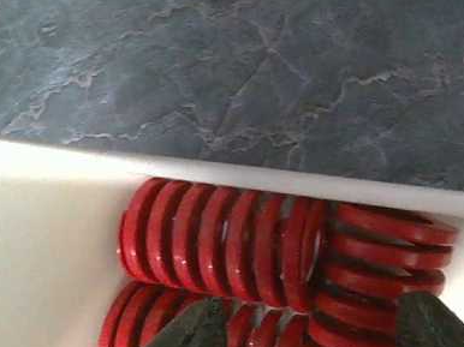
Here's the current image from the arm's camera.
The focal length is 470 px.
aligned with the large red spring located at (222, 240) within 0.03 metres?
yep
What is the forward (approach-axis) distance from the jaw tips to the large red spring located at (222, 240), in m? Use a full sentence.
The axial distance from the jaws to the large red spring located at (222, 240) is 0.022 metres.
